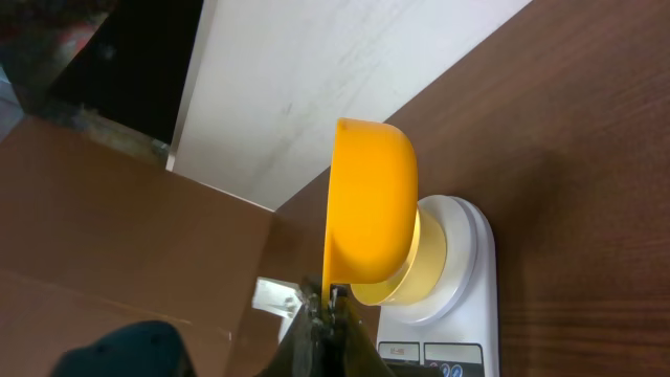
how far to the yellow plastic scoop at x=371, y=216 from gripper tips in each direction
right 1.2 centimetres / up 2.1 centimetres / forward 1.8 centimetres
